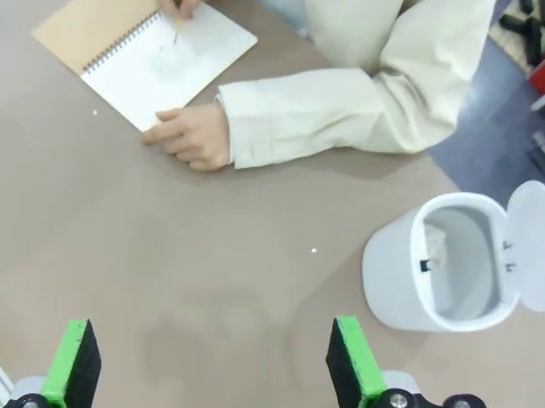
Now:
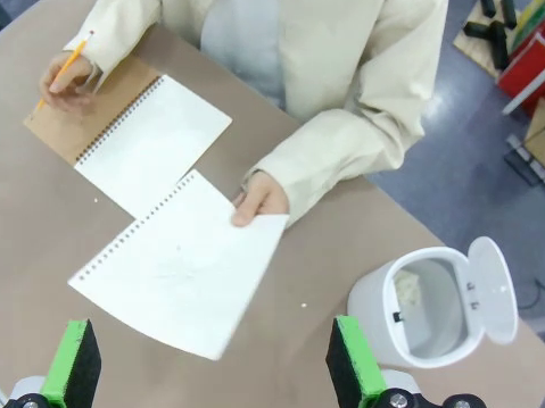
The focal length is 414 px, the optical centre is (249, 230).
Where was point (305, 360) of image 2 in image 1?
[309, 314]
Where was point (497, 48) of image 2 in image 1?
[531, 44]
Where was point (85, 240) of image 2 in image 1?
[78, 153]
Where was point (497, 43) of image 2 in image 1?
[532, 40]
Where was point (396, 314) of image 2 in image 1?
[424, 262]
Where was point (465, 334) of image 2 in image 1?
[497, 300]
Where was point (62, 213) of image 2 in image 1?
[57, 123]
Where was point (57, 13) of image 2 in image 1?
out of view
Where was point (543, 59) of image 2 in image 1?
out of view
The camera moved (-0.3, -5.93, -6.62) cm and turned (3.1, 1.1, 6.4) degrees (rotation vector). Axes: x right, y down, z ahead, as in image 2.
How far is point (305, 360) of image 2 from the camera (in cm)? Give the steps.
Same point in image 1: (309, 314)
Lens distortion: too large to triangulate
Depth ≈ 52.8 cm
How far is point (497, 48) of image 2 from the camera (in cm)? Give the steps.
Same point in image 1: (531, 44)
Lens distortion: too large to triangulate
Depth ≈ 178.3 cm
